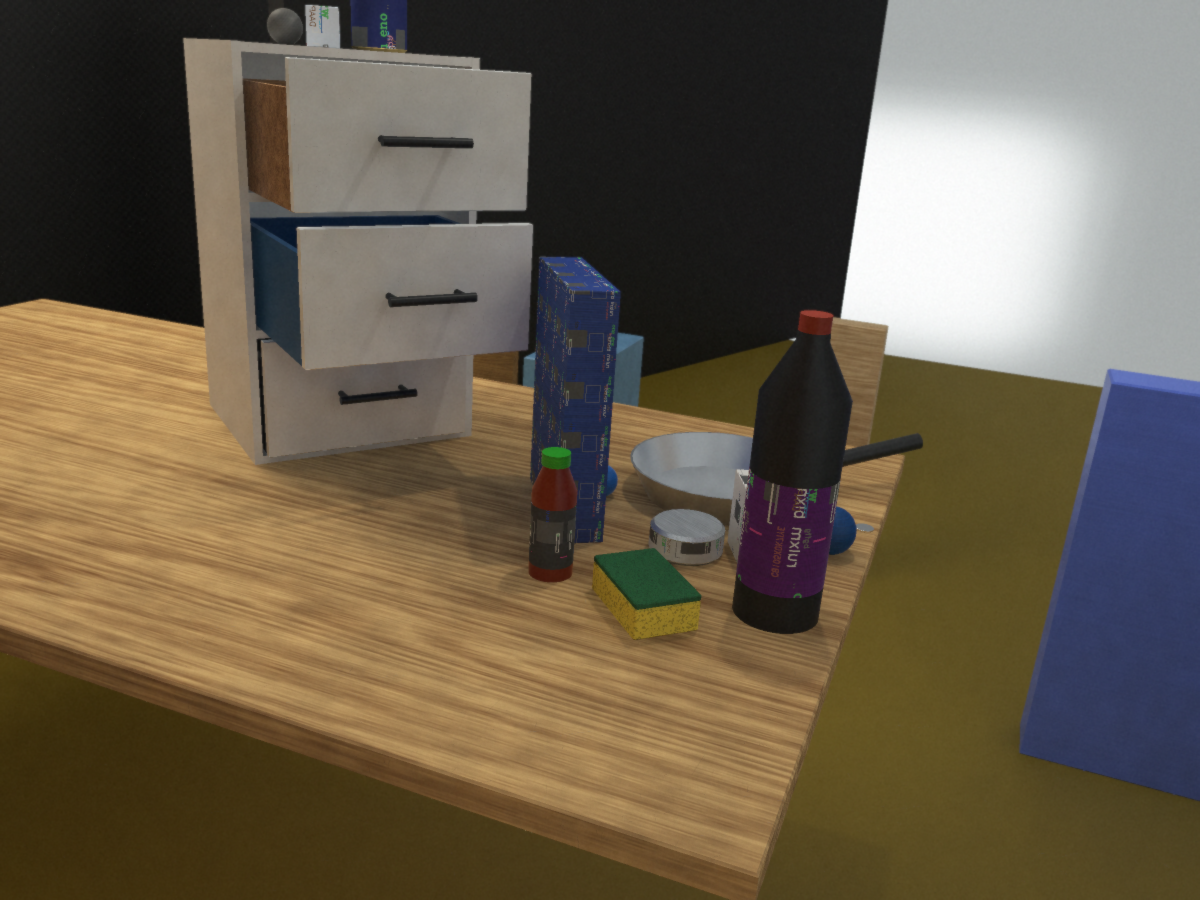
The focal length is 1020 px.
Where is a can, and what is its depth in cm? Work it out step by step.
Pixel: (687, 537)
Edge pixels: (649, 533), (723, 541)
Span in the image = sqrt((723 - 649)^2 + (541 - 533)^2) = 74 px
Actual span: about 8.3 cm
Distance = focal length * actual span / span in the image = 1020 * 8.3 / 74 = 114.4 cm
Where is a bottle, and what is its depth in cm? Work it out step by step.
Pixel: (553, 518)
Edge pixels: (550, 581), (556, 447)
Span in the image = sqrt((556 - 550)^2 + (581 - 447)^2) = 134 px
Actual span: about 14.4 cm
Distance = focal length * actual span / span in the image = 1020 * 14.4 / 134 = 109.6 cm
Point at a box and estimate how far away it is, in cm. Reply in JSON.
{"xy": [322, 26], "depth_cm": 122.5}
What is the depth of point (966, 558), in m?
3.141
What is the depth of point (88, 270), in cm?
280.8
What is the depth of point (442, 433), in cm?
144.0
